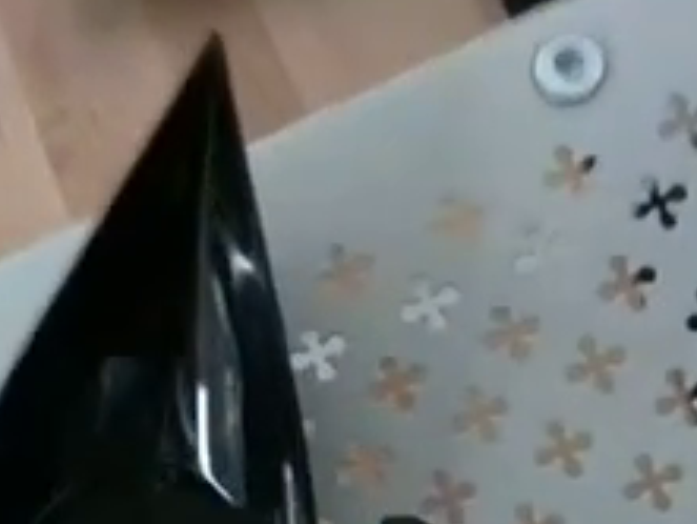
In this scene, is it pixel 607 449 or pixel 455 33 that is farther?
pixel 455 33

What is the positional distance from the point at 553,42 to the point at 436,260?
0.107 feet

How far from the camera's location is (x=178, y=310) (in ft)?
0.39

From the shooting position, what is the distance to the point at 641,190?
5.37 inches

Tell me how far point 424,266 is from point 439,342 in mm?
10

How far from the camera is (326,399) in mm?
132

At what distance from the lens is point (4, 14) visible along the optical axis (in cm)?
31.6

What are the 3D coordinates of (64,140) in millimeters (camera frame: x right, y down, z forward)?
(-86, -36, 306)

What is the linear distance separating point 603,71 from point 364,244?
0.04m

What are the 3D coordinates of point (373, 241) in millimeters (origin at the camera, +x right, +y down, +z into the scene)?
(3, -2, 137)

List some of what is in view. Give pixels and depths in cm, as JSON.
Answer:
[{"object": "glossy black teardrop-shaped plate", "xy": [127, 434], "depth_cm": 11.9}]

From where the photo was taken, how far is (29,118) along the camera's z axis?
30.8 cm

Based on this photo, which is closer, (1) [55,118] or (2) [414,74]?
(2) [414,74]

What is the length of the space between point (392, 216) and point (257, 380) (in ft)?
0.10

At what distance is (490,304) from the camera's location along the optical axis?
0.13 m

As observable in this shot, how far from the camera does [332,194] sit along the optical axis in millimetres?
138

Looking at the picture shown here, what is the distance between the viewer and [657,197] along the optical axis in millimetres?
136
